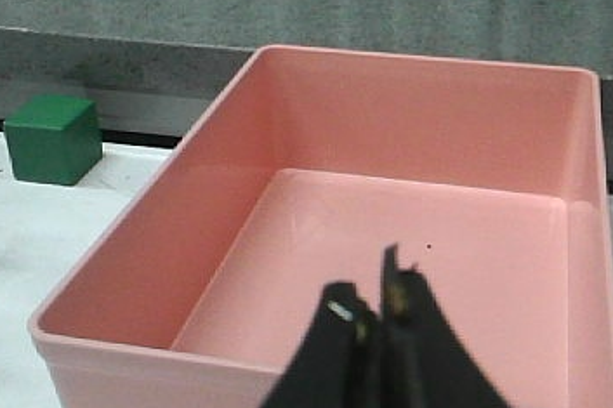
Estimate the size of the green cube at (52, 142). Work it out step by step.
Physical size ≈ 6.7 cm
Edge pixels: (52, 96), (52, 183)
Apparent size = 183 - 96 = 87 px
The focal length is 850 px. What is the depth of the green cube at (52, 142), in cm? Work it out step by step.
Distance from the camera = focal length · physical size / apparent size = 850 · 6.7 / 87 = 65.5 cm
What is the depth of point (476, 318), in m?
0.502
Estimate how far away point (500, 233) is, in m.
0.577
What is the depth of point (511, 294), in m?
0.522
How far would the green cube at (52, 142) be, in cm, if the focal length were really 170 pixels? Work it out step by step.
Distance from the camera = focal length · physical size / apparent size = 170 · 6.7 / 87 = 13.1 cm
